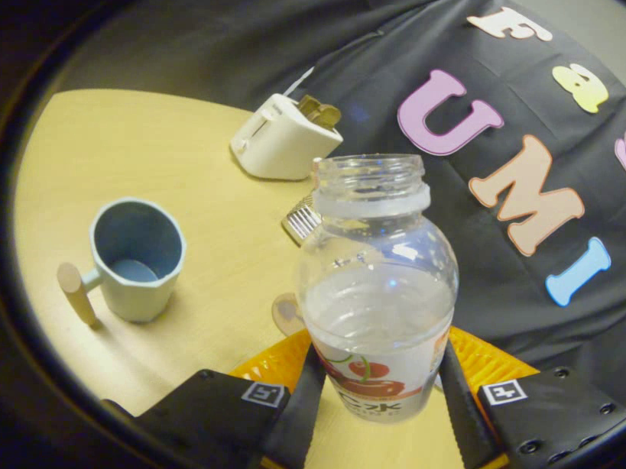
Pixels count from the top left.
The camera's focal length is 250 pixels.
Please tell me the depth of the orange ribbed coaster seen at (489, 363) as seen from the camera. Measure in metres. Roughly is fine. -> I'd say 0.08 metres.
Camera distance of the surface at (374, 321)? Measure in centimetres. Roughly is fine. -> Approximately 8 centimetres.
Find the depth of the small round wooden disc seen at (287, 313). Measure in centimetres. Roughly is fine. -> Its depth is about 32 centimetres.
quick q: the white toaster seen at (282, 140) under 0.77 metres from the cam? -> yes
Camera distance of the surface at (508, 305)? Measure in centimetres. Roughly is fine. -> Its depth is about 62 centimetres.
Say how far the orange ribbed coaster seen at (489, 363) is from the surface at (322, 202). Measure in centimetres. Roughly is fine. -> About 11 centimetres apart.
